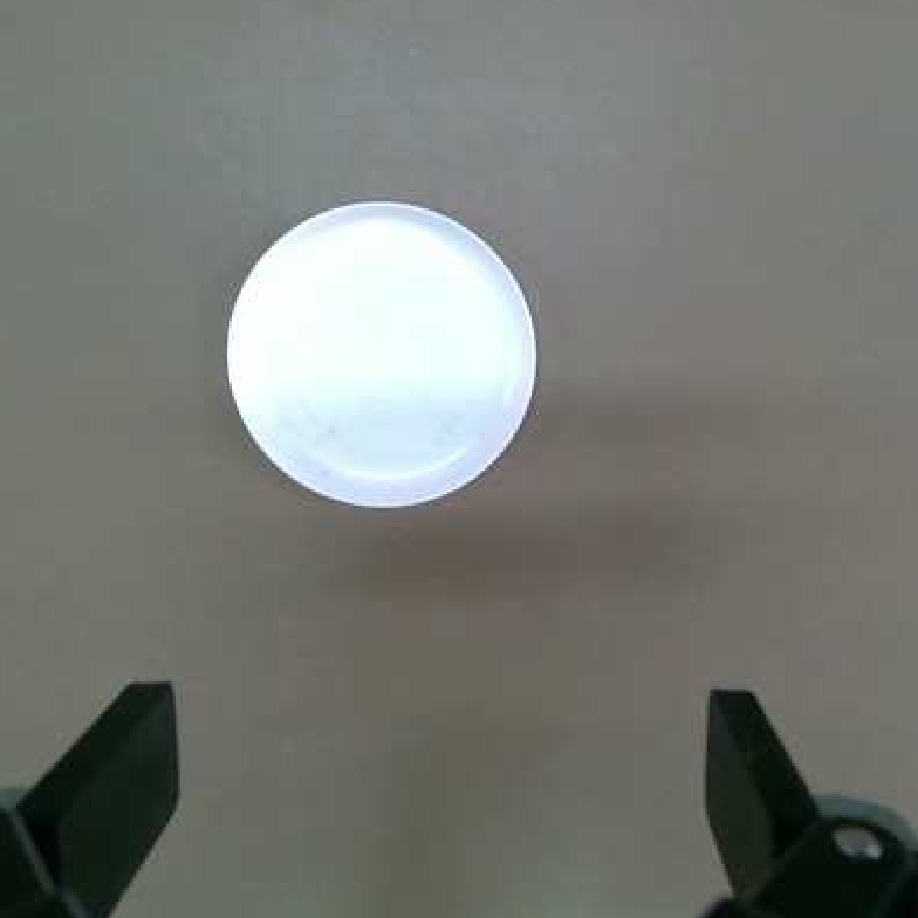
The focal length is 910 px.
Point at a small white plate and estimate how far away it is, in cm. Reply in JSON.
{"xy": [380, 336], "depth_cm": 55.9}
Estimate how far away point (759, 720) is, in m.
0.132
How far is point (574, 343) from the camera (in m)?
0.570
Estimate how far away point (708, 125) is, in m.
0.555
